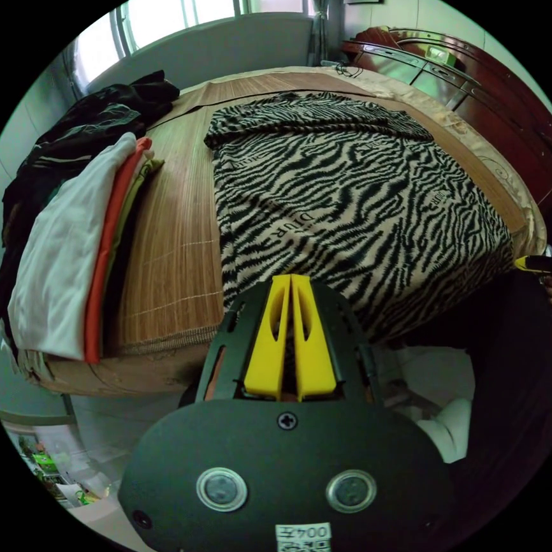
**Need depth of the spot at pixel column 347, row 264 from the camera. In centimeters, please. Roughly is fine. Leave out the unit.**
21

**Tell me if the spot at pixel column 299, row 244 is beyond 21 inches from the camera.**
No.

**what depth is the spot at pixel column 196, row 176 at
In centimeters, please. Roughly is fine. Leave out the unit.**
31

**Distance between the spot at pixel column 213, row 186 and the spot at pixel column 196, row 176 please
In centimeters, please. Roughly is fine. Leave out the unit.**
6

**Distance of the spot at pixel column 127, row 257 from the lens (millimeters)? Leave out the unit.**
251

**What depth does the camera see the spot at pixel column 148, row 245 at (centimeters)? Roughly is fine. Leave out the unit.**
25

